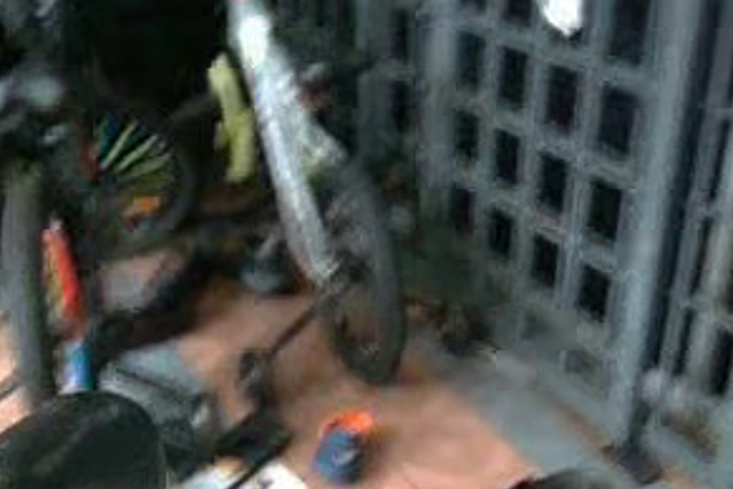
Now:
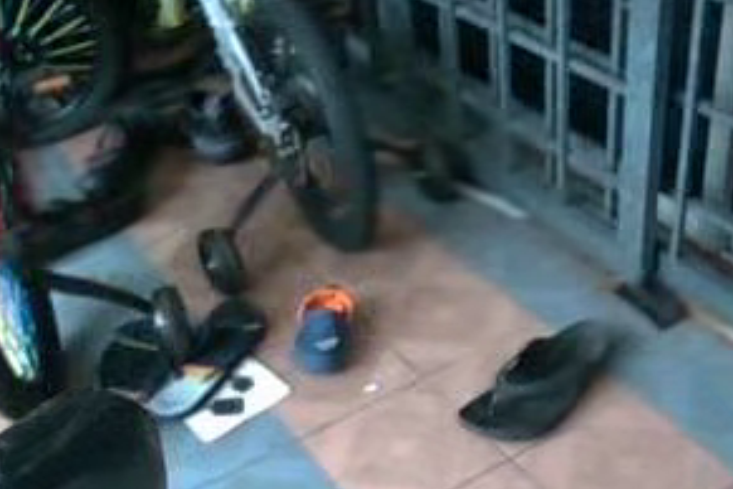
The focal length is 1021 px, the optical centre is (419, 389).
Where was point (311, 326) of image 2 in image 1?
[330, 443]
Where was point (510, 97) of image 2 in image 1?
[527, 275]
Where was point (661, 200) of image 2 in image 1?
[647, 376]
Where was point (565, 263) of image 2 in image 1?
[559, 421]
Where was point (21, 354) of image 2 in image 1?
hidden
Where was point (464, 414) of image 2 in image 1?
out of view
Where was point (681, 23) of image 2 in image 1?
[676, 231]
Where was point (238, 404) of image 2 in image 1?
out of view
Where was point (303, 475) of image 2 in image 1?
out of view
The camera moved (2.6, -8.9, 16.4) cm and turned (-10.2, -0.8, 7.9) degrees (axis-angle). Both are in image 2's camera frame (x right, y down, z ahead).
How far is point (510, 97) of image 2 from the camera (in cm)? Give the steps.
Same point in image 1: (527, 275)
Lens distortion: small
Without the rotation = (527, 275) rotated by (10.2, 0.8, -7.9) degrees = (516, 70)
Disparity in y = 70 - 97 = -27 px
Pixels from centre = 70 - 389 = -319 px
Depth = (focal length * move down - pixels from centre * move ahead) / disparity = (1021 * (-8.9) - (-319) * 16.4) / (-27) = (-9086.9 - (-5231.6)) / (-27) = -3855.3 / (-27) = 142.8 cm
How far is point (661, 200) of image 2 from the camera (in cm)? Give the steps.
Same point in image 1: (647, 376)
Lens distortion: small
Without the rotation = (647, 376) rotated by (10.2, 0.8, -7.9) degrees = (650, 159)
Disparity in y = 159 - 200 = -41 px
Pixels from centre = 159 - 389 = -230 px
Depth = (focal length * move down - pixels from centre * move ahead) / disparity = (1021 * (-8.9) - (-230) * 16.4) / (-41) = (-9086.9 - (-3772)) / (-41) = -5314.9 / (-41) = 129.6 cm
